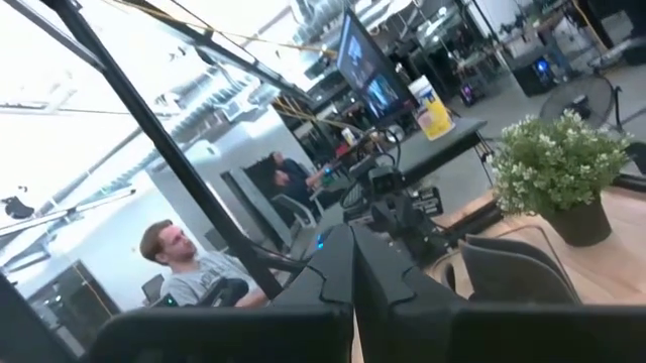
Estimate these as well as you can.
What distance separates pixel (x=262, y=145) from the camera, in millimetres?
It's roughly 4925 millimetres from the lens.
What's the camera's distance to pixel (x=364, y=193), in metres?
Roughly 0.670 metres from the viewpoint.
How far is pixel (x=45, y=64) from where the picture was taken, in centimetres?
Roughly 276.0 centimetres.
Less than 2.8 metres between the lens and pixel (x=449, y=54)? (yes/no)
no
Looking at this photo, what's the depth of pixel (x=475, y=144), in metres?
Somewhere near 1.082 metres.
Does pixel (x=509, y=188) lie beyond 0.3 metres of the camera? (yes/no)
yes
